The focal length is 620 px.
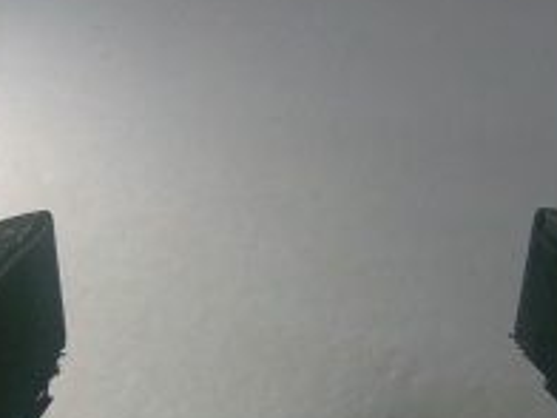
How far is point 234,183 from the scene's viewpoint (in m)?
0.160

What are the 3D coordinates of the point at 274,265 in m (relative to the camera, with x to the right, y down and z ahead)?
(-0.001, 0.014, 0.146)

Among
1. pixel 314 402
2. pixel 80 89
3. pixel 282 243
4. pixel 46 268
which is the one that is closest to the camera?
pixel 46 268

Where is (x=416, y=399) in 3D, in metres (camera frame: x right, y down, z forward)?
(0.028, 0.040, 0.127)

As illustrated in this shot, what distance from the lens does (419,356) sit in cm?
13.2

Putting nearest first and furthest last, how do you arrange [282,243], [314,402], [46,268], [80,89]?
[46,268] → [314,402] → [282,243] → [80,89]

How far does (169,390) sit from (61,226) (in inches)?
2.12

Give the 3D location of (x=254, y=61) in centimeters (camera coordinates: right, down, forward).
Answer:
(-0.7, -4.3, 18.3)

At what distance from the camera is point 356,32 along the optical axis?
0.187 m

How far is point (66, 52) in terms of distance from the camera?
0.626 ft

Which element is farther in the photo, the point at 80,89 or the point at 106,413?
the point at 80,89

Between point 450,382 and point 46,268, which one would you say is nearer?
point 46,268

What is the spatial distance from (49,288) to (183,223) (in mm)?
66

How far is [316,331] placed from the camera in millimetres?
136

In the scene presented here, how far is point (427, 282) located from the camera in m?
0.141

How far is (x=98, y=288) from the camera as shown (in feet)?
0.476

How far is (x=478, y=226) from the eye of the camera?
149 mm

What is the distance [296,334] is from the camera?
5.36 inches

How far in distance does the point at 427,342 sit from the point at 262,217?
49 mm

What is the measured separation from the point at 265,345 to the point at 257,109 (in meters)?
0.069

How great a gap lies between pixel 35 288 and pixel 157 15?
0.134 meters

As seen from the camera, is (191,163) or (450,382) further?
(191,163)
